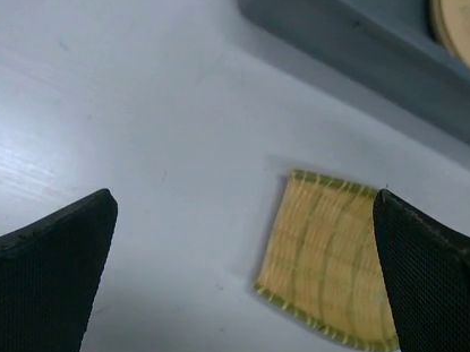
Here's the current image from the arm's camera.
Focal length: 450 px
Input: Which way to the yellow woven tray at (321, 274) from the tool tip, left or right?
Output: right
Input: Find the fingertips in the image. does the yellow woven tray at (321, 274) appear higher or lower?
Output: lower
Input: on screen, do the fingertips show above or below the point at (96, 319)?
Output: above
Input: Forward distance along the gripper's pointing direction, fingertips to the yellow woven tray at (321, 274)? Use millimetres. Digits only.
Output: 112
